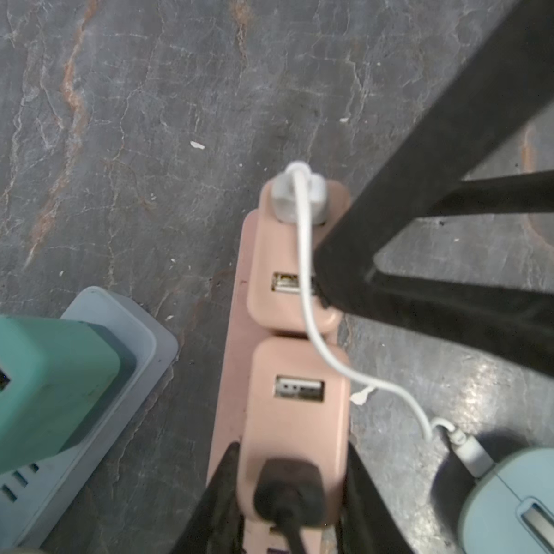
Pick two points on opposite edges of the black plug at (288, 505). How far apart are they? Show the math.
Actual size ≈ 1.4 cm
Edges: (253, 503), (325, 509)
Size in pixels = √((325 - 253)² + (509 - 503)²) = 72 px
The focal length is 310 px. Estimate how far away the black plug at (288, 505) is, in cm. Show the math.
Depth = focal length × actual size / size in pixels = 310 × 1.4 / 72 = 6.0 cm
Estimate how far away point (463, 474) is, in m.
0.136
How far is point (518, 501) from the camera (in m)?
0.114
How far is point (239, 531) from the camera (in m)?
0.068
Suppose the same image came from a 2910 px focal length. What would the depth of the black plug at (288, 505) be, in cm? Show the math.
Depth = focal length × actual size / size in pixels = 2910 × 1.4 / 72 = 56.6 cm
